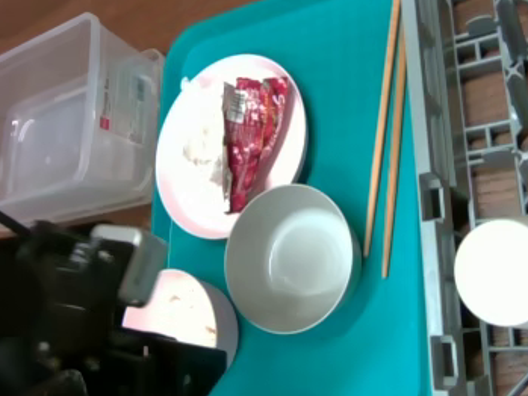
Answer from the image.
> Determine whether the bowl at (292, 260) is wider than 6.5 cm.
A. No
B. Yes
B. Yes
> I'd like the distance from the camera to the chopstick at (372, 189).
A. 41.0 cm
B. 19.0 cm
A. 41.0 cm
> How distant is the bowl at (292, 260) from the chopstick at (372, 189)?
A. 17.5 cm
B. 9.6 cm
B. 9.6 cm
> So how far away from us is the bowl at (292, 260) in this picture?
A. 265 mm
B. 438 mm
B. 438 mm
